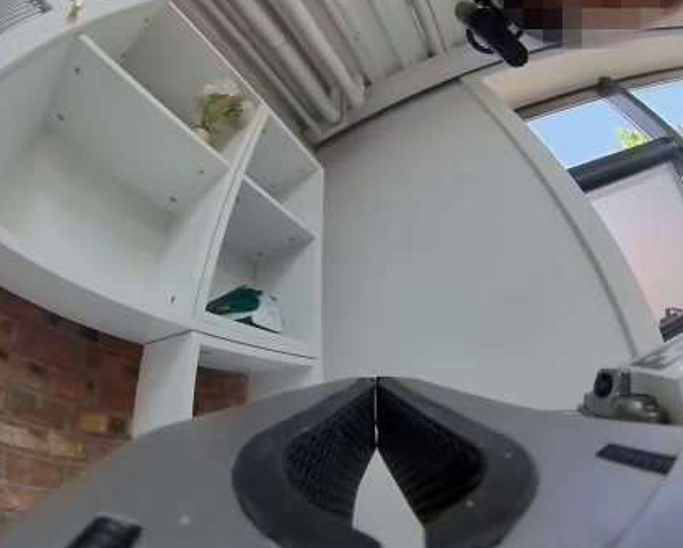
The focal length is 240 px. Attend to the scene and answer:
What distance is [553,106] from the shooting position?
1112mm

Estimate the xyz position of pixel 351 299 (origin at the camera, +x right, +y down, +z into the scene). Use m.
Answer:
(0.039, 0.104, 1.008)

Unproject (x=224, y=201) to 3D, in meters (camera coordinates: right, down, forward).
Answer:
(-0.232, -0.137, 0.453)

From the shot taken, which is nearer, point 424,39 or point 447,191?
point 447,191

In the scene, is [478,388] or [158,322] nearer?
[158,322]

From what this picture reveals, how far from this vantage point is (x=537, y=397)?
0.526 m

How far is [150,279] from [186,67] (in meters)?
0.584

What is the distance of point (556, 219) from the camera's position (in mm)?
646

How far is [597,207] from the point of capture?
2.666 feet

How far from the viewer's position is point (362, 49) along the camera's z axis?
1.260 metres

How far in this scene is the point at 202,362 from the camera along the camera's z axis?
49.0cm

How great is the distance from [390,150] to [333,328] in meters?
1.003

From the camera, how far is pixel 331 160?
1.541 meters

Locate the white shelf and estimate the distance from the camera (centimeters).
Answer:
[171,325], 32.8 centimeters

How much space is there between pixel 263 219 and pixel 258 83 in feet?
3.808

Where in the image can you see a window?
(651, 142)

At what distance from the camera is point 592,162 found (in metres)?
0.815

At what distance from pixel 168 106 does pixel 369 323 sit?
1.007 meters

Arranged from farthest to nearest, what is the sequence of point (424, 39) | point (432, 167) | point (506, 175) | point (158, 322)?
1. point (424, 39)
2. point (432, 167)
3. point (506, 175)
4. point (158, 322)
